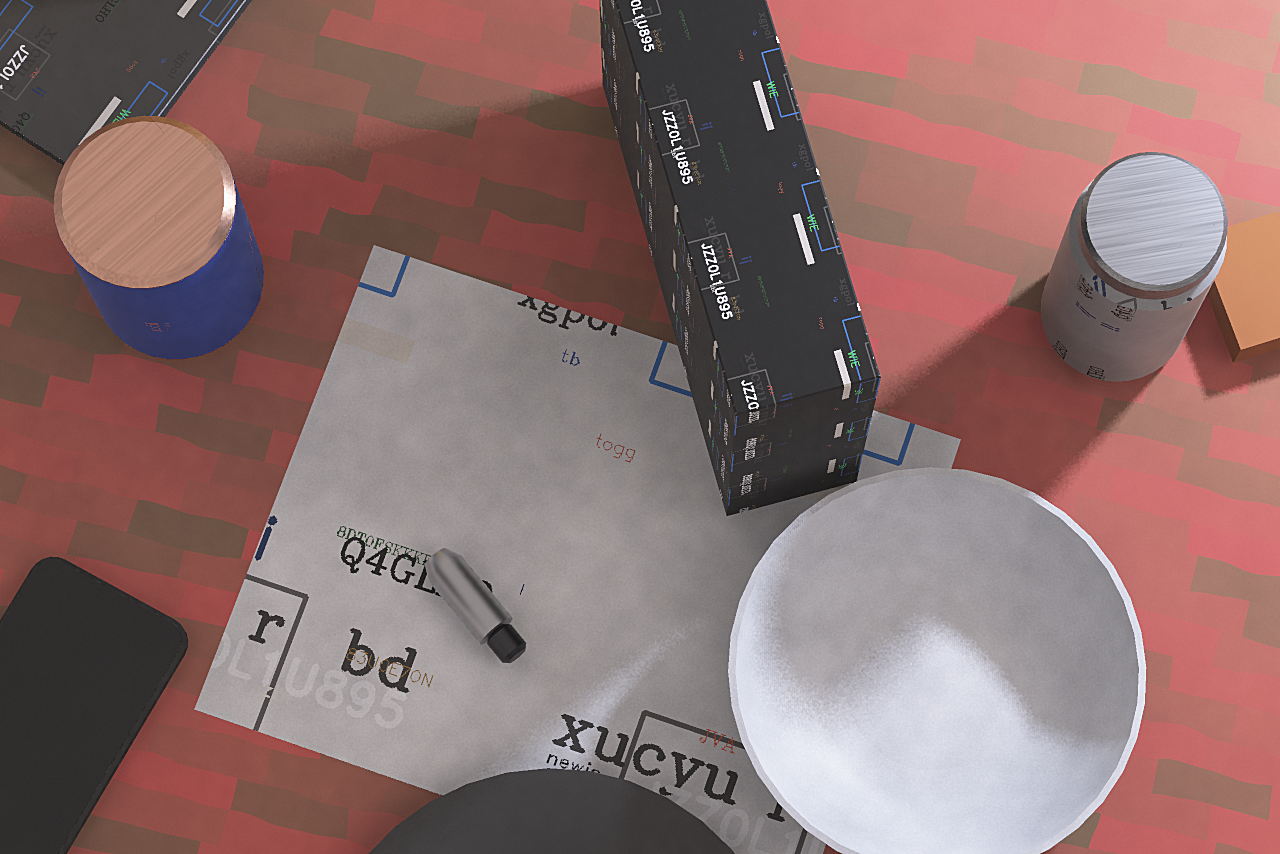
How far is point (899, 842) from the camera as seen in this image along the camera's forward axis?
4.513 feet

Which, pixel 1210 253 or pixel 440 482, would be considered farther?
pixel 440 482

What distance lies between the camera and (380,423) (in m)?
1.446

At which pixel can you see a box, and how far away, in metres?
[741,244], 1.296 metres

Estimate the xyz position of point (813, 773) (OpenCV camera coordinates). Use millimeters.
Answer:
(72, 144, 1390)

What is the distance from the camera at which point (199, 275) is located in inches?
53.57

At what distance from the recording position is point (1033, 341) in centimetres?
145.5

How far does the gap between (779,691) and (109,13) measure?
42.4 cm

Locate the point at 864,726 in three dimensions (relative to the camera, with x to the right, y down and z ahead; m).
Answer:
(0.094, 0.126, 1.407)

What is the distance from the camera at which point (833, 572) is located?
4.636ft

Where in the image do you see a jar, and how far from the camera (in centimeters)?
[1134,266], 132.9 centimeters

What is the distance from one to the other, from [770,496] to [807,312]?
0.497 feet

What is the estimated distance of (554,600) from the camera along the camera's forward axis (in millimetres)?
1425

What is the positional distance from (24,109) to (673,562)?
0.350m

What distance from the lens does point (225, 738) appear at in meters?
1.411

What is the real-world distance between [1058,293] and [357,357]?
303mm

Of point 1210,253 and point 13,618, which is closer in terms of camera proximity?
point 1210,253

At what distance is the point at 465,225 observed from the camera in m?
1.470
